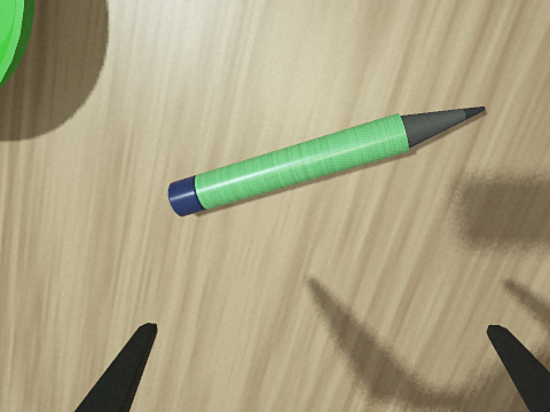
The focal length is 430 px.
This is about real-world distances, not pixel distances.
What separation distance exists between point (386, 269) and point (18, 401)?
0.232m

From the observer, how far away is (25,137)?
21.3cm

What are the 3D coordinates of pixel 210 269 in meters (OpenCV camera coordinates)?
(-0.033, 0.033, 0.220)

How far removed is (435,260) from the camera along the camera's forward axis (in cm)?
20.4

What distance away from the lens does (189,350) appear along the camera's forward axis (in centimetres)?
23.5

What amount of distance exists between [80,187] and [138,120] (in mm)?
47

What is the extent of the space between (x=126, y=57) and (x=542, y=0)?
177 mm

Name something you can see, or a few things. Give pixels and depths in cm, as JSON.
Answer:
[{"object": "marker", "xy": [311, 159], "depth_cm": 18.1}]

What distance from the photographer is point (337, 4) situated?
0.180 metres

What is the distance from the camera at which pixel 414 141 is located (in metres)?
0.177

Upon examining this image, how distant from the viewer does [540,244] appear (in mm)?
196

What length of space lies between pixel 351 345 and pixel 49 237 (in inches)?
6.61

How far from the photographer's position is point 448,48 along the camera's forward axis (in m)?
0.179

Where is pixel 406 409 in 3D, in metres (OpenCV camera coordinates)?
(0.070, 0.109, 0.228)

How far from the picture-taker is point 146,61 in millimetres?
196
